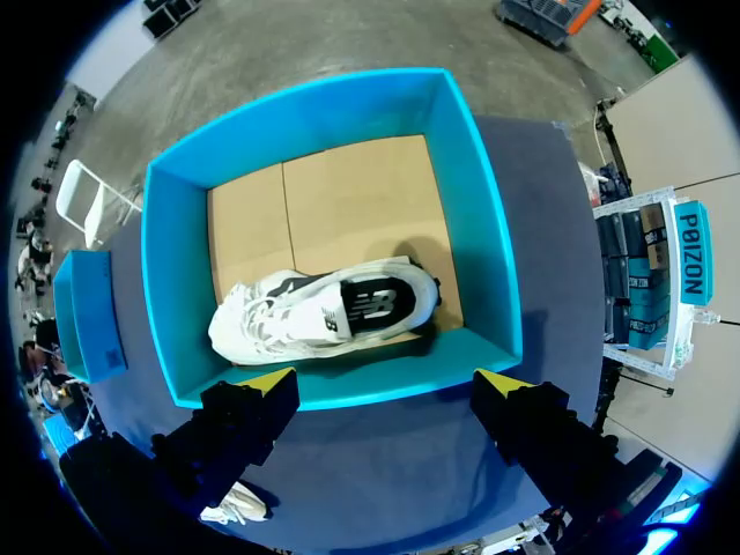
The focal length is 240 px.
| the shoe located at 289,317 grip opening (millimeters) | 80 |
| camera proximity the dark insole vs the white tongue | white tongue |
